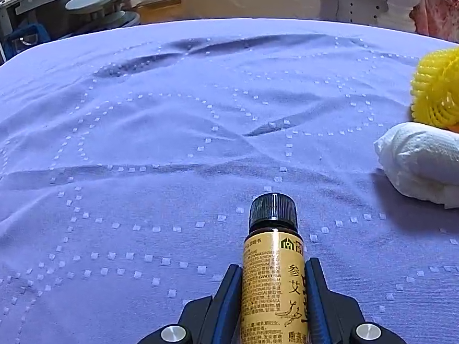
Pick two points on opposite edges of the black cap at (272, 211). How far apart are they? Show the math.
Actual span ≈ 1.8 cm
Edge pixels: (250, 211), (296, 212)
Apparent span = √((296 − 250)² + (212 − 211)²) = 46 px
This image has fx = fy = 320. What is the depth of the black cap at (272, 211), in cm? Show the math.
Distance = focal length × actual span / apparent span = 320 × 1.8 / 46 = 12.5 cm
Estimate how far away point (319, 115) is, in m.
0.212
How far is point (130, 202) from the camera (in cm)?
16.0
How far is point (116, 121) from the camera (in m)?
0.209
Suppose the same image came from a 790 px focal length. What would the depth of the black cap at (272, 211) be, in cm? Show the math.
Distance = focal length × actual span / apparent span = 790 × 1.8 / 46 = 30.9 cm
